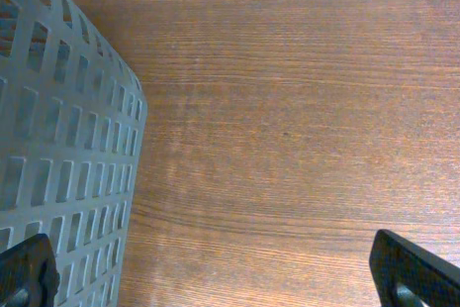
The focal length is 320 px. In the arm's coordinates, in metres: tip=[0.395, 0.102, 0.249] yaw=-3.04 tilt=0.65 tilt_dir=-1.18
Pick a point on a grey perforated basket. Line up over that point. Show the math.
Grey perforated basket: pixel (28, 161)
Where the gripper would land: (265, 206)
Offset right in the image ≈ -0.114 m
Offset up in the image ≈ 0.032 m
Image right, in the arm's axes = (cos(yaw), sin(yaw)) = (cos(-3.04), sin(-3.04)) = (-0.995, -0.101)
Image up, in the arm's axes = (-sin(yaw), cos(yaw)) = (0.101, -0.995)
Move = offset right × image right + offset up × image up = -0.114 × (-0.995, -0.101) + 0.032 × (0.101, -0.995) = (0.117, -0.020) m
New position = tip + move = (0.395, 0.102) + (0.117, -0.020) = (0.512, 0.082) m
Distance to move = √(0.117² + (-0.020)²) = 0.119 m
Lined up before the move (within 0.02 m)? 0.119 ≥ 0.02, so no
